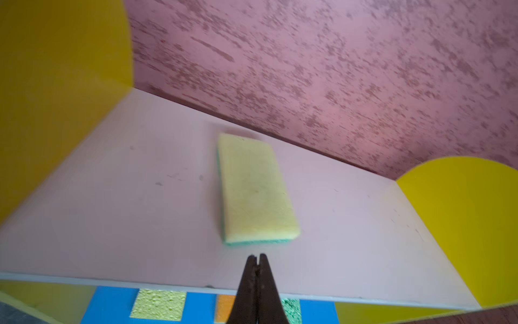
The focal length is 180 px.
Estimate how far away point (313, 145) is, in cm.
37.9
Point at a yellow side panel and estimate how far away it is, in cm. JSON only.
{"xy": [56, 84], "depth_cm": 12.0}
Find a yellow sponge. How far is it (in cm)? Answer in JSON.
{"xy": [255, 188], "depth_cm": 18.2}
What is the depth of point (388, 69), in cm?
27.7
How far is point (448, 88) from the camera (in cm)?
29.5
